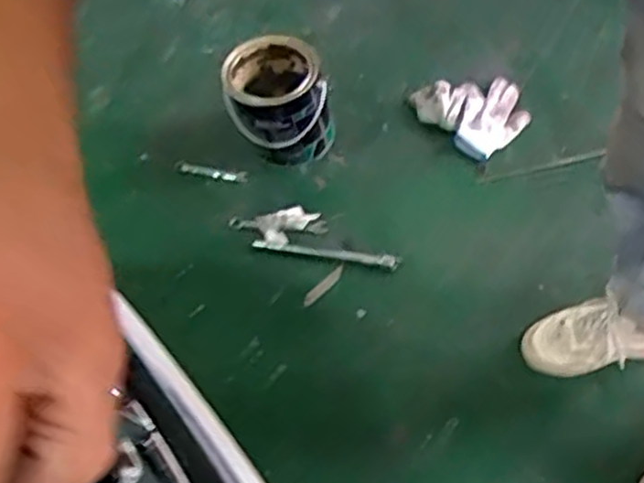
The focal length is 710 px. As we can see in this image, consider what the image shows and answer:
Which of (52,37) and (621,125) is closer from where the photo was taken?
(52,37)

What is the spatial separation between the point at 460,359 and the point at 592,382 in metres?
0.211

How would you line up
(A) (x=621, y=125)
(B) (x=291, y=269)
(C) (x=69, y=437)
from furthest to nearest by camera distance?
(B) (x=291, y=269) → (A) (x=621, y=125) → (C) (x=69, y=437)

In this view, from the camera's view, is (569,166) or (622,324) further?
(569,166)

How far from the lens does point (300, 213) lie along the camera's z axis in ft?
4.249

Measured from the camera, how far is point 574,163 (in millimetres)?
1270

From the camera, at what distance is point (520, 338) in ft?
3.590

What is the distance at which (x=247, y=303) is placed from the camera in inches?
48.22

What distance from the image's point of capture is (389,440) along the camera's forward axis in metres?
1.038

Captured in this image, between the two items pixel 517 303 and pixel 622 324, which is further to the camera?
pixel 517 303

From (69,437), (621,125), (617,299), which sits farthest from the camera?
(617,299)

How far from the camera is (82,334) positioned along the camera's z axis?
0.667 feet

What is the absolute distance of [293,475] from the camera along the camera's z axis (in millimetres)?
1021

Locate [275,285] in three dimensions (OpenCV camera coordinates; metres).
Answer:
(-0.072, 0.079, 1.240)

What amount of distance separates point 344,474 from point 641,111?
2.119ft

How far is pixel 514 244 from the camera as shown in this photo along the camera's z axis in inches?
46.55

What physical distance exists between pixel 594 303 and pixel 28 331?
3.211ft

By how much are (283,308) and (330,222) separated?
19.0 centimetres

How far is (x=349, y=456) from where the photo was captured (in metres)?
1.029

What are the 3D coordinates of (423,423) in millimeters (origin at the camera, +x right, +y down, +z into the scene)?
(151, 276, 1047)

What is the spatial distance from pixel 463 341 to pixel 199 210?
52.4cm

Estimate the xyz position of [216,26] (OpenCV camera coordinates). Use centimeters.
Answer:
(-20.1, -43.4, 163.3)

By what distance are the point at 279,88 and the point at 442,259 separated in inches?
18.77
